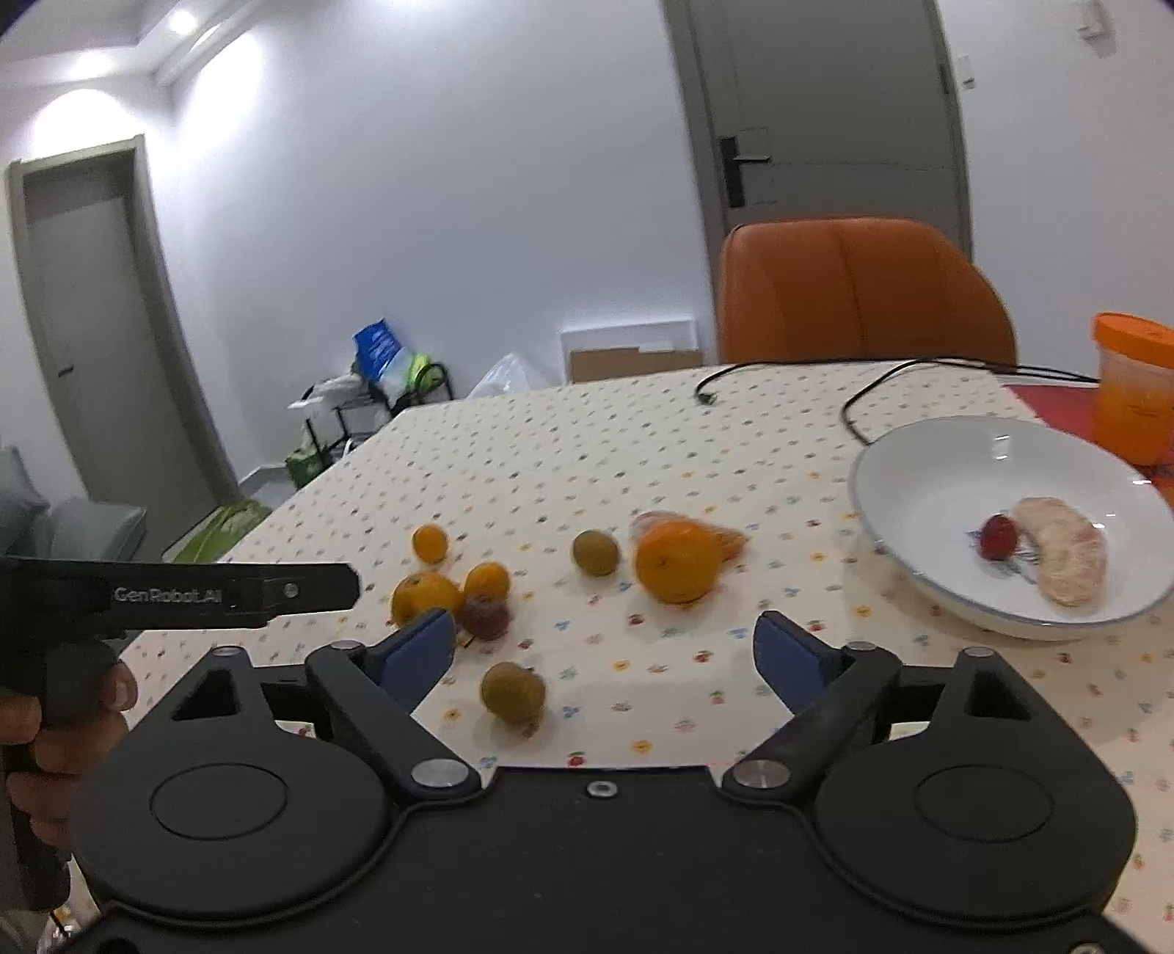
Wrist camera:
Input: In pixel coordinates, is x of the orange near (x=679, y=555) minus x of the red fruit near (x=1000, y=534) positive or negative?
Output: Negative.
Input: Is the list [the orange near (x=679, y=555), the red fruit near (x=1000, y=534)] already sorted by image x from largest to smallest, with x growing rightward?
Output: No.
